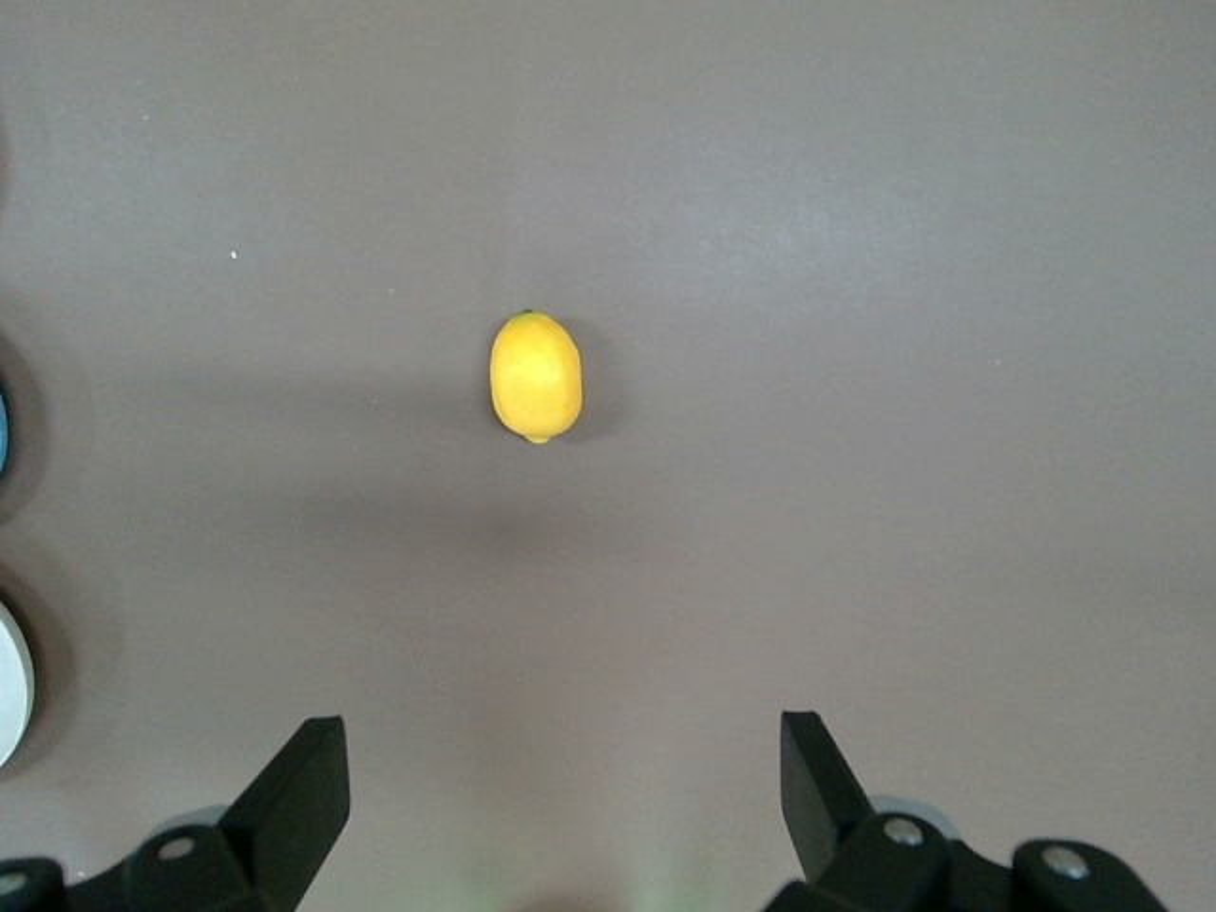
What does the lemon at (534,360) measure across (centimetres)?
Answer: Roughly 6.0 centimetres
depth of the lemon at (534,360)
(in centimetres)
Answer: Roughly 48.8 centimetres
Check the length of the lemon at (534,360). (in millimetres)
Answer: Roughly 90 millimetres
